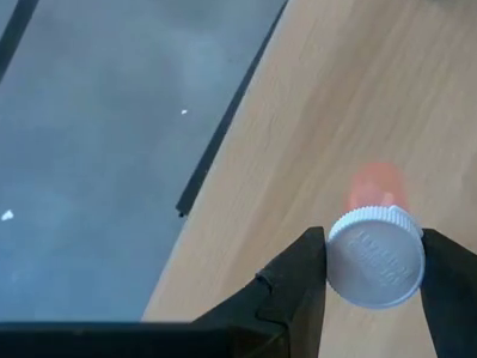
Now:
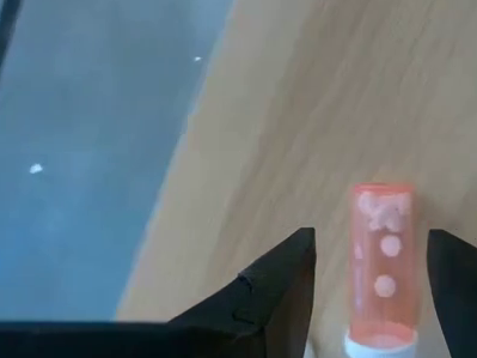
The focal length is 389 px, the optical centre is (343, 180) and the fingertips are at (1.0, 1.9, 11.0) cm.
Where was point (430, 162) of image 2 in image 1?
[414, 200]
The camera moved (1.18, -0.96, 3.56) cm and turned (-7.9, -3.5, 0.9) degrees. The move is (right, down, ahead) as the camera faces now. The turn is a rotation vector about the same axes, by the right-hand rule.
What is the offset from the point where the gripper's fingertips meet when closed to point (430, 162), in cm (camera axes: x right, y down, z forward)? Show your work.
Same point in image 1: (414, 200)
Lens distortion: small
With the camera's turn undone = (414, 200) rotated by (7.9, 3.5, -0.9) degrees = (439, 145)
Disparity in y = 145 − 162 = -17 px
Pixels from centre = 145 − 180 = -35 px
Depth = (focal length × move down − pixels from centre × move ahead) / disparity = (389 × (-0.96) − (-35) × 3.56) / (-17) = (-373.44 − (-124.6)) / (-17) = -248.84 / (-17) = 14.6 cm
Right of the camera = (x − centre x) × depth / focal length = (430 − 343) × 14.6 / 389 = 3.3 cm
Down from the camera = (y − centre y) × depth / focal length = (162 − 180) × 14.6 / 389 = -0.7 cm
Offset = (right, down, depth) − fingertips = (3.3, -0.7, 14.6) − (1.0, 1.9, 11.0) = (2.3, -2.6, 3.6) cm
Between the fingers? no
